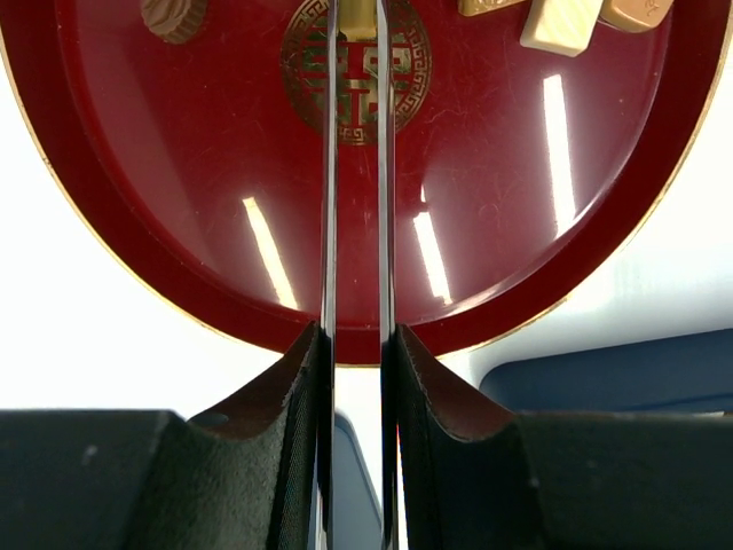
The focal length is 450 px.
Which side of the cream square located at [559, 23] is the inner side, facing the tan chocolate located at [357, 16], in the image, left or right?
Left.
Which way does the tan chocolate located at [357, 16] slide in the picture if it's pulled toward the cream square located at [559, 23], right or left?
Right.
